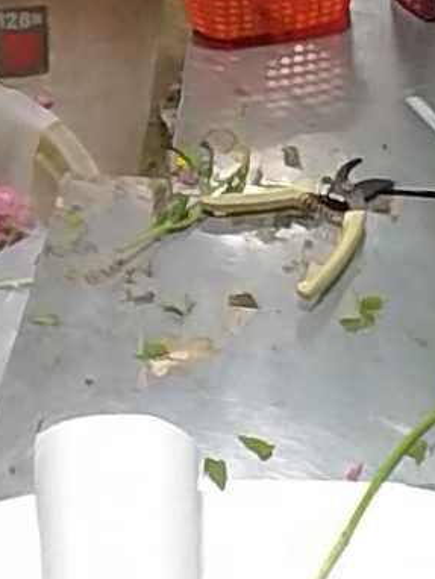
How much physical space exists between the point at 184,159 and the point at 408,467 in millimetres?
339

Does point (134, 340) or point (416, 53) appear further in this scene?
point (416, 53)

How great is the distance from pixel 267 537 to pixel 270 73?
477 mm

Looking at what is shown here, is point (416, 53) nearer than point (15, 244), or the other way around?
point (416, 53)

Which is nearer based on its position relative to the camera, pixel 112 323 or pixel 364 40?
pixel 112 323

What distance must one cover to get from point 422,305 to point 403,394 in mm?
82

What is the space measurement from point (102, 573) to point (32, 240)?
79.5 centimetres

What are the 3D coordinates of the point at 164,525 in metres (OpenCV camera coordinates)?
(-0.033, 0.146, 0.576)

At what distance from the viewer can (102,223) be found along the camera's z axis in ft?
2.495

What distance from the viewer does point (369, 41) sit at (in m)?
0.901

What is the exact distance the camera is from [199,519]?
59.8 centimetres

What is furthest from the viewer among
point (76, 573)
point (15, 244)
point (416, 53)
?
point (15, 244)

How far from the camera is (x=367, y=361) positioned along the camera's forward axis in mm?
667

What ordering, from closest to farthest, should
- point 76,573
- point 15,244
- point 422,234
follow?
point 76,573 → point 422,234 → point 15,244

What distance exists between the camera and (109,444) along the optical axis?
545 millimetres

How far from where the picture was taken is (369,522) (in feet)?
1.938

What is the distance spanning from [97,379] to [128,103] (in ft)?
3.002

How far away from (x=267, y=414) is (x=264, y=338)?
64 mm

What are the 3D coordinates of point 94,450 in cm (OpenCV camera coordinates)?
(-7.3, 9.5, 54.6)

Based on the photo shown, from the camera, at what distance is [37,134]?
119.3 cm

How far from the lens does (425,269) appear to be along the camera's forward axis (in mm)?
720

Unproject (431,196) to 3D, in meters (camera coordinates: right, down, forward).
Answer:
(0.185, -0.081, 0.784)

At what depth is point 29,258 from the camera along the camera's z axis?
127.6cm
